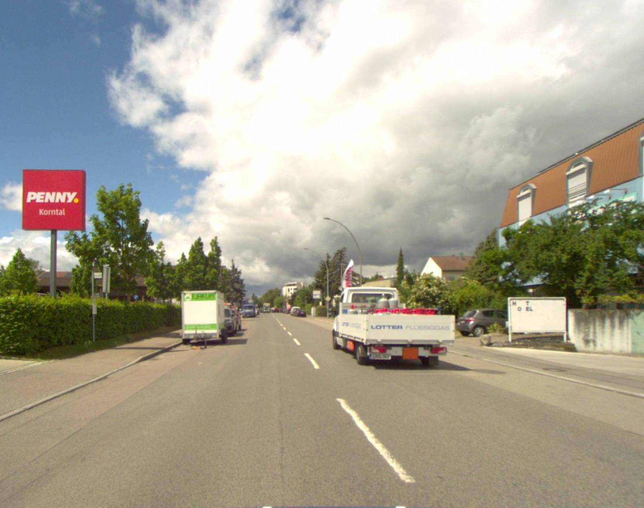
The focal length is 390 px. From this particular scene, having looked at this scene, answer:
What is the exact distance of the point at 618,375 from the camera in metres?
11.2

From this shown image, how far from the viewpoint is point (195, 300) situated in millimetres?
15888

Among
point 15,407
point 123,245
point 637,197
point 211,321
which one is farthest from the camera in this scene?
point 637,197

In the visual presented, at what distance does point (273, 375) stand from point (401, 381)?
10.1 ft

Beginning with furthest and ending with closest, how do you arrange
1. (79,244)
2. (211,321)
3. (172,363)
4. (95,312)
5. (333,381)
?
1. (79,244)
2. (211,321)
3. (95,312)
4. (172,363)
5. (333,381)

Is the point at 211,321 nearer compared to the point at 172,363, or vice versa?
the point at 172,363

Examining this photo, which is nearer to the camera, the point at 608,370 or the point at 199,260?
the point at 608,370

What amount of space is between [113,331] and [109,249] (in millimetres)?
4653

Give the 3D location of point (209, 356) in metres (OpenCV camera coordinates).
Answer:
(-4.02, 3.58, 13.07)

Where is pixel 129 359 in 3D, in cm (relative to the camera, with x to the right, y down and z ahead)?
(-609, 328, 1135)

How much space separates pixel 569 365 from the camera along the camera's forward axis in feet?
43.1

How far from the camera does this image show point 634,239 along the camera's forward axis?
762 inches

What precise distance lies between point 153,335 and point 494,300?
900 inches

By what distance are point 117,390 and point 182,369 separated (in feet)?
9.15

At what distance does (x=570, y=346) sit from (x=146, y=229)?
64.0 ft

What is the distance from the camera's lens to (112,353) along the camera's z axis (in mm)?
12546

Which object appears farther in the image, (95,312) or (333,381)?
(95,312)

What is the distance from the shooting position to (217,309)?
15959mm

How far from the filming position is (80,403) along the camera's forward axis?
21.1 feet

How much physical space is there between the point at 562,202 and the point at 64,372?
96.4 feet

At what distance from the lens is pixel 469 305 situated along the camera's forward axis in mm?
31495

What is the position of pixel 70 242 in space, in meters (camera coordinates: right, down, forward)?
(-12.09, -0.59, 17.55)

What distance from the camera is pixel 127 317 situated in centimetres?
1730
